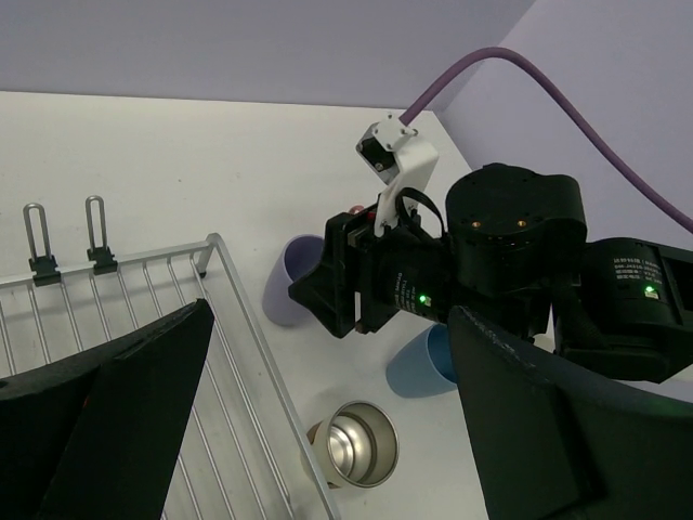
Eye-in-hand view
Query: Which edge of the lavender cup at pixel (301, 251), right or left as the camera sees it, should a person grab to hold it at the end nearest the gripper?
1. left
2. right
Result: 2. right
Query: To drag a selection box from the center of the lavender cup at pixel (301, 251) to the center of the blue cup at pixel (419, 373) in top-origin pixel coordinates, would the y displacement be negative or positive?
1. positive
2. negative
Result: 1. positive
Query: If a cloth is pulled across the picture starting from the left edge, which gets covered first: the blue cup at pixel (419, 373) or the lavender cup at pixel (301, 251)?
1. the lavender cup
2. the blue cup
Result: 1. the lavender cup
Query: Turned upside down, would this picture show the blue cup at pixel (419, 373) on the gripper's right?
1. yes
2. no
Result: 2. no
